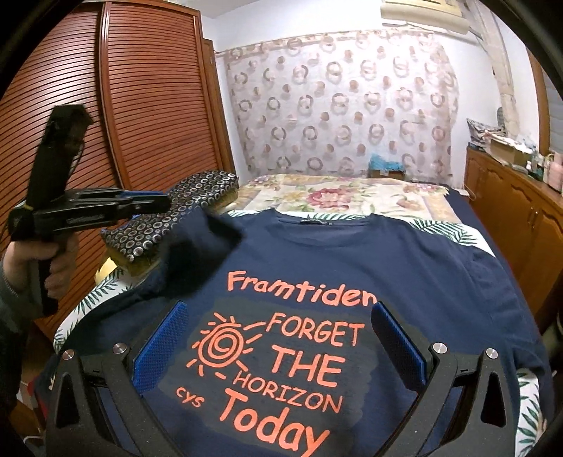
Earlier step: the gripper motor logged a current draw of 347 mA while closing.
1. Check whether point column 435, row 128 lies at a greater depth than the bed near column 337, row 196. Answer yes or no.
Yes
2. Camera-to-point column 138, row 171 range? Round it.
32 inches
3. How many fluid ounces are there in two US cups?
There are 16 US fluid ounces in two US cups.
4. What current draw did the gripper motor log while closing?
The gripper motor logged a current draw of 347 mA.
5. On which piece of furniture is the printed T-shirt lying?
On the bed.
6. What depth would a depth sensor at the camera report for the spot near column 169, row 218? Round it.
16 inches
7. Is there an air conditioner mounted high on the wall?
Yes, there is.
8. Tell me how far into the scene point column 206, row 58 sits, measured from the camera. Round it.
41 inches
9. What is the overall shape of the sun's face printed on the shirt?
It is a round spiral.
